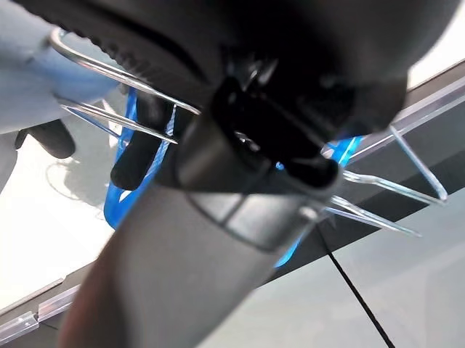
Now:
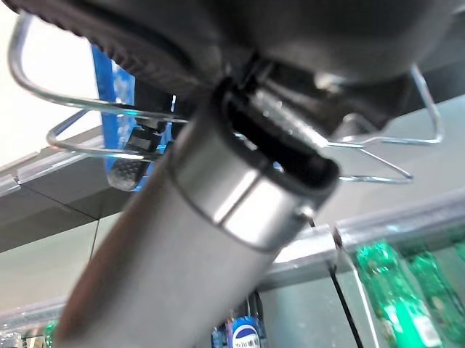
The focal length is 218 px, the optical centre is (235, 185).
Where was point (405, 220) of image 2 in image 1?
out of view
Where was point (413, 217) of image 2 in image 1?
out of view
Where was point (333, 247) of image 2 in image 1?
out of view
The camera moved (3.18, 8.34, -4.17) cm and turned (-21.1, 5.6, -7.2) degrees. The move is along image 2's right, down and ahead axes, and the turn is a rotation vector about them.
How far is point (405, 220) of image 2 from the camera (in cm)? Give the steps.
Same point in image 1: out of view, so can't triangulate
Depth by eye ≈ 30.8 cm
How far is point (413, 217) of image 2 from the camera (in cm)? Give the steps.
Same point in image 1: out of view, so can't triangulate
Depth by eye ≈ 30.6 cm
